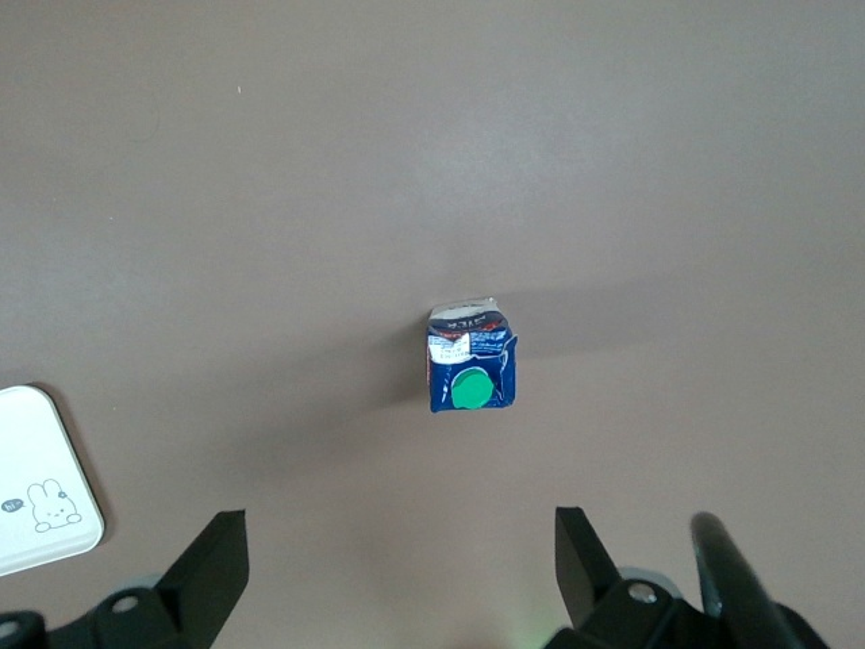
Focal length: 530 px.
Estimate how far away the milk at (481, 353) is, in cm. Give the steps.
True size ≈ 7.2 cm
Opposite edges: (427, 357), (515, 351)
Size in pixels = sqrt((515 - 427)^2 + (357 - 351)^2) = 88 px
Distance from the camera = focal length * true size / size in pixels = 530 * 7.2 / 88 = 43.4 cm
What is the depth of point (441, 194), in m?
0.582
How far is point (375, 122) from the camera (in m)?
0.569
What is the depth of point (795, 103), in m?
0.567
